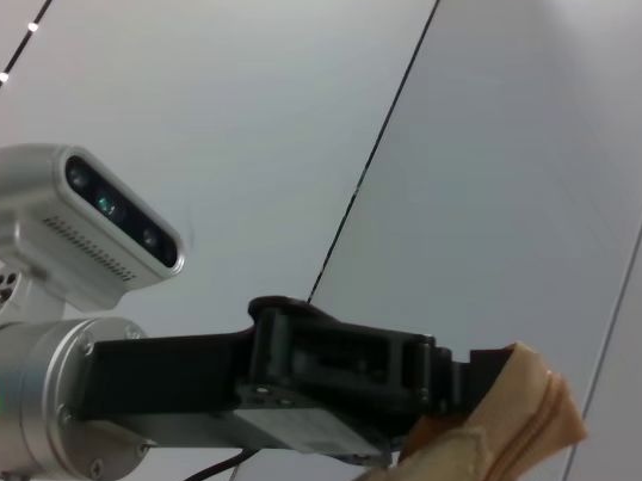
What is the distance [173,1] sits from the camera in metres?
0.79

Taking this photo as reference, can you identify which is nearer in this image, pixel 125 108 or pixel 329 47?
pixel 125 108

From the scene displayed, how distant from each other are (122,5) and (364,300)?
16.18 inches

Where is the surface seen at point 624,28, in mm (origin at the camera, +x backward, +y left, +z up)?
(-716, -298, 209)

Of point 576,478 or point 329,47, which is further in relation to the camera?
point 329,47

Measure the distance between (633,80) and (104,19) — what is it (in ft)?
1.72

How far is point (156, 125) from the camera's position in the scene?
784 mm

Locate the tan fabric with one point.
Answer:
(511, 424)

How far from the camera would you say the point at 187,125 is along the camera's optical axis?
31.60 inches

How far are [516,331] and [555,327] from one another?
0.130ft

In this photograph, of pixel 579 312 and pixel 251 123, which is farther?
pixel 251 123

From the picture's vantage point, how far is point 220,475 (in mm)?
840

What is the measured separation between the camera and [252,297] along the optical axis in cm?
85.2

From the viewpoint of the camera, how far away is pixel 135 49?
0.77 meters

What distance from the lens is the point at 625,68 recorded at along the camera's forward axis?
0.69 meters

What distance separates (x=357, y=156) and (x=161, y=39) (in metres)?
0.28

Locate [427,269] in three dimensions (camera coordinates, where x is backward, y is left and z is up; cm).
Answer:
(-76.7, -11.4, -3.0)

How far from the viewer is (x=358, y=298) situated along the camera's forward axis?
32.93 inches
